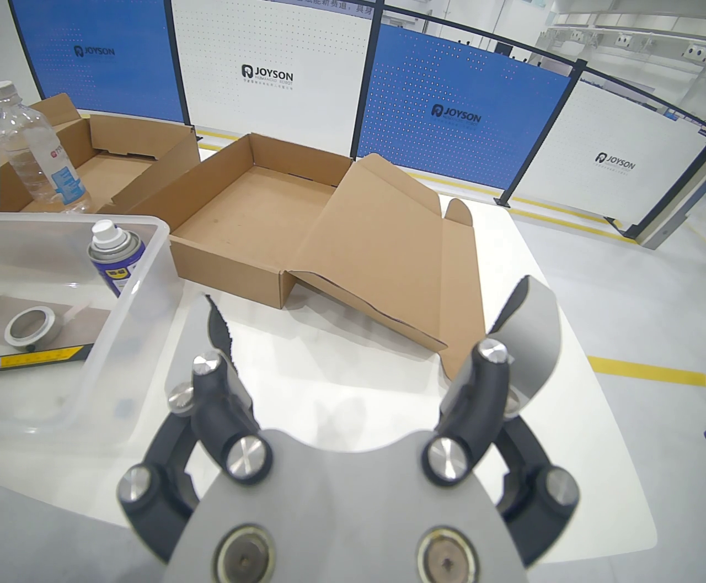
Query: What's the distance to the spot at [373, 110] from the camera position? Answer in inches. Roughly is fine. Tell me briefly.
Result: The spot at [373, 110] sits 79 in from the camera.
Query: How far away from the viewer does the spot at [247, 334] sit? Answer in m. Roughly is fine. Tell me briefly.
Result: The spot at [247, 334] sits 0.30 m from the camera.
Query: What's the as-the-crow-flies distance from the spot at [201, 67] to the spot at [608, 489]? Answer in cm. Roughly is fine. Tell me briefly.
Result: The 3D distance between the spot at [201, 67] and the spot at [608, 489] comes to 283 cm.
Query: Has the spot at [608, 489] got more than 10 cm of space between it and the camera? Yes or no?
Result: yes
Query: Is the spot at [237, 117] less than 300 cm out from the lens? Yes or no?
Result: yes
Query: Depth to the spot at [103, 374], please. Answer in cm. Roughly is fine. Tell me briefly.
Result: The camera is separated from the spot at [103, 374] by 18 cm.
